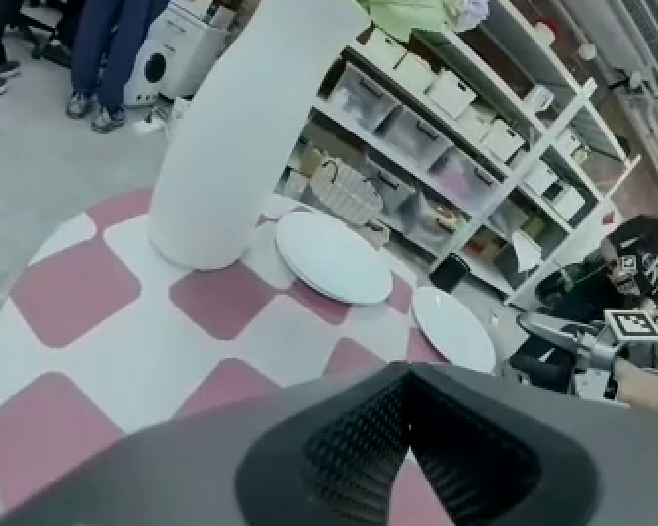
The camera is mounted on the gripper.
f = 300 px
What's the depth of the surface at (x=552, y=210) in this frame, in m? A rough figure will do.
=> 2.0
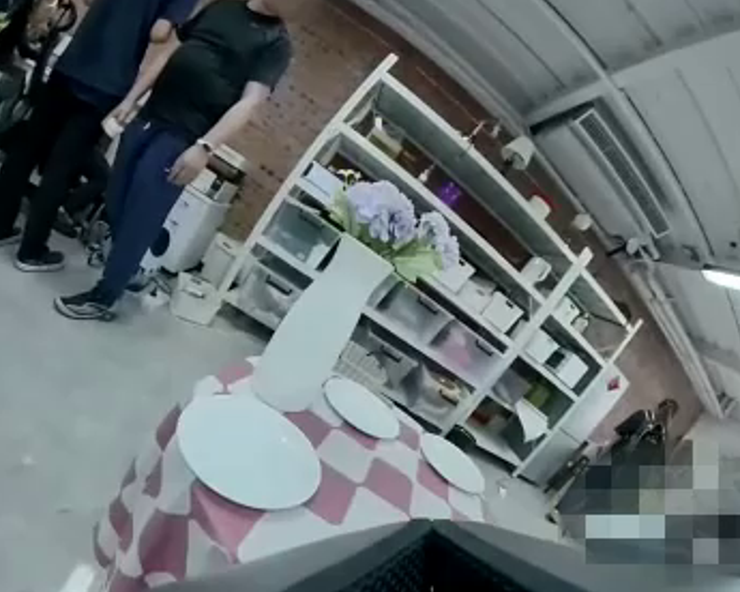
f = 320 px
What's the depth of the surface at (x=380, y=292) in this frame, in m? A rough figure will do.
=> 2.2
